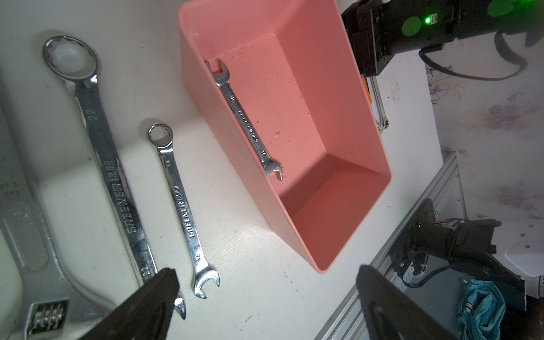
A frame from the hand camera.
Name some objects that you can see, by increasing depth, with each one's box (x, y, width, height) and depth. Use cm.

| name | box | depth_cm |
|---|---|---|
| silver wrench | [43, 36, 143, 283] | 15.1 |
| silver wrench | [148, 123, 72, 176] | 20.4 |
| silver wrench | [205, 60, 78, 120] | 21.1 |
| pink plastic box | [178, 0, 213, 273] | 26.0 |

